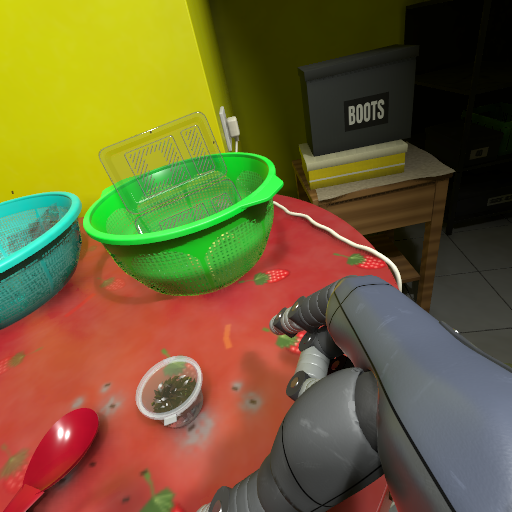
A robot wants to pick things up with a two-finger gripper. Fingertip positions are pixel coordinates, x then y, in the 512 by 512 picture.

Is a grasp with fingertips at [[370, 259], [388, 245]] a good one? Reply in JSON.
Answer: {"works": false, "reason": "off_balance"}

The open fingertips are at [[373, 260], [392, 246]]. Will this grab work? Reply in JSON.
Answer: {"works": false, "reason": "off_balance"}

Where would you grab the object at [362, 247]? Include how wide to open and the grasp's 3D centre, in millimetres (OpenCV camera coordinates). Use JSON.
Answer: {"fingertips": [[309, 231], [324, 223]], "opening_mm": 27, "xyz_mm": [86, -41, 443]}

